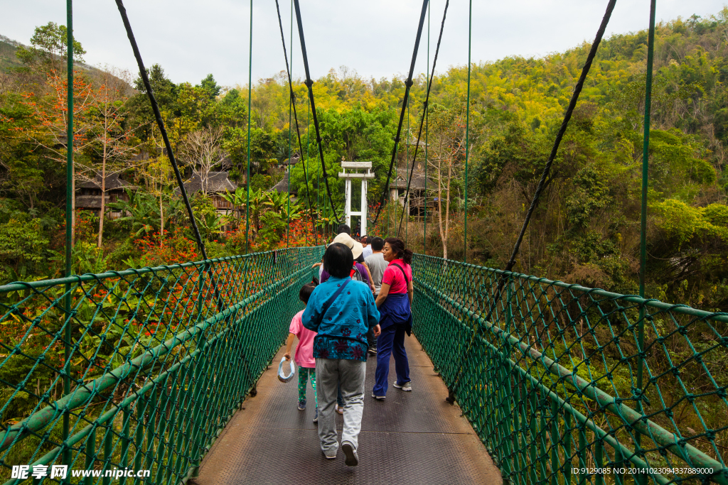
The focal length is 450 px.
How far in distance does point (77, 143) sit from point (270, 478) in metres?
16.5

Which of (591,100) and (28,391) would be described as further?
(591,100)

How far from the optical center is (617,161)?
13305 millimetres

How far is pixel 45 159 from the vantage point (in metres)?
16.4

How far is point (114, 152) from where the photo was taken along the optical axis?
16688 millimetres

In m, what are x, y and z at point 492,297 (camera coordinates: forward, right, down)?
(2.02, 0.58, 0.25)

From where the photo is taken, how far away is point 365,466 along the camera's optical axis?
190cm

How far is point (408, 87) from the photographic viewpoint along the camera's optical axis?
4.45 m

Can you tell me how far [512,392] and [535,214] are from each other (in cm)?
1363

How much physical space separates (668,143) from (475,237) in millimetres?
6627

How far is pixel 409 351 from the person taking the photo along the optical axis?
13.0ft

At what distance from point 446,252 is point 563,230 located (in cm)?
477

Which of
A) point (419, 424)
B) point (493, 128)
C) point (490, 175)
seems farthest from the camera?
point (493, 128)

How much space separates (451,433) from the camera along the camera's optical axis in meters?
2.24

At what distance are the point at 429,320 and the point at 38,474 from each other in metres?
2.98

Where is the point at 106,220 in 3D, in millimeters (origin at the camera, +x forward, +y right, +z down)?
(18078, -10393, -889)

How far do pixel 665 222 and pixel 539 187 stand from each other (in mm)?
12851

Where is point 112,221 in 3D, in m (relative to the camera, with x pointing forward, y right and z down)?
(17.28, -9.69, -0.79)

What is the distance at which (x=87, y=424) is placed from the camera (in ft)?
3.67

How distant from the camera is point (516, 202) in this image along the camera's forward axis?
575 inches

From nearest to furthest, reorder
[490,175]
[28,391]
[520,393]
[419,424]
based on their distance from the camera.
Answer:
[28,391] → [520,393] → [419,424] → [490,175]

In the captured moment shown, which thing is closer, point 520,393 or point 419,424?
point 520,393
